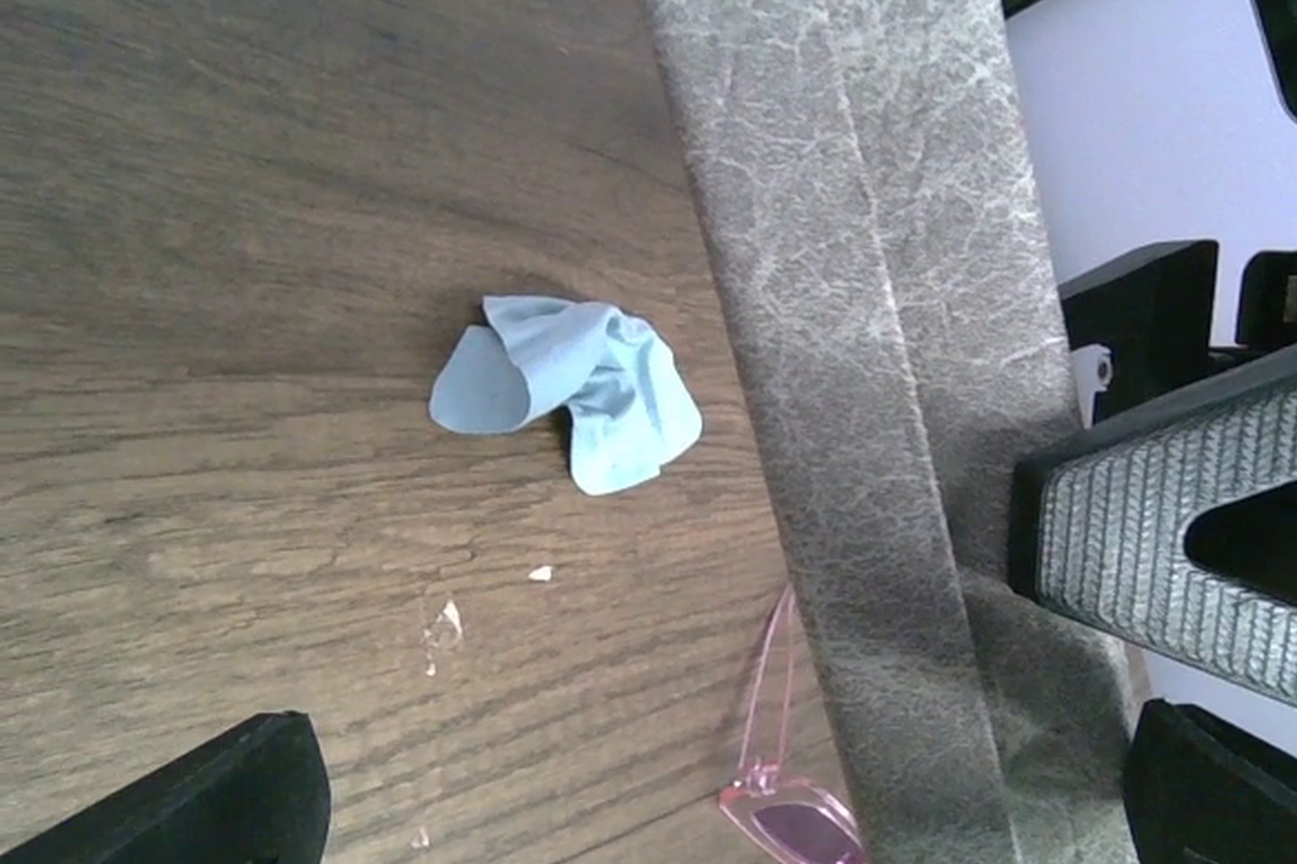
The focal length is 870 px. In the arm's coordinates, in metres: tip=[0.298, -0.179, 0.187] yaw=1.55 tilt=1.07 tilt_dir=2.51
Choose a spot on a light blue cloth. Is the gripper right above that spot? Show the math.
Light blue cloth: at (545, 356)
Spot straight below the gripper: (196, 771)
Error right in the image ≈ 0.064 m
Error up in the image ≈ 0.121 m
Image right, in the arm's axes = (cos(yaw), sin(yaw)) = (cos(1.55), sin(1.55)) = (0.021, 1.000)
Image up, in the arm's axes = (-sin(yaw), cos(yaw)) = (-1.000, 0.021)
Move = error right × image right + error up × image up = 0.064 × (0.021, 1.000) + 0.121 × (-1.000, 0.021) = (-0.120, 0.067) m
Target = tip + move = (0.298, -0.179) + (-0.120, 0.067) = (0.178, -0.112) m
Length of the move = √((-0.120)² + 0.067²) = 0.137 m
Lined up (within 0.02 m)? 0.137 ≥ 0.02, so no
